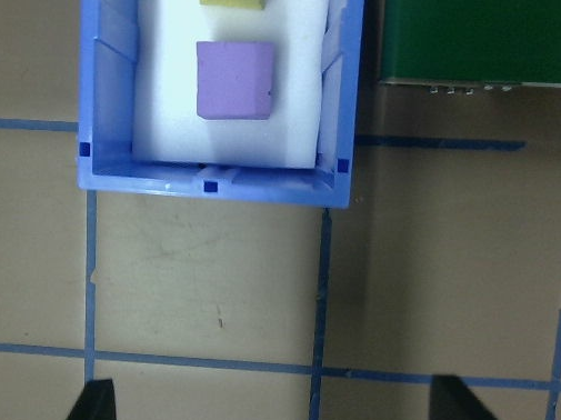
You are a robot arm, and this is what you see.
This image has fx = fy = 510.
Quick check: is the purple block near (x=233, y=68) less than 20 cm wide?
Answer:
Yes
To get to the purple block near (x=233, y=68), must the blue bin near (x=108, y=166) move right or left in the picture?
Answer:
Right
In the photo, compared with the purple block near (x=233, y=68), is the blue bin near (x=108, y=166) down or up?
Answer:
Down
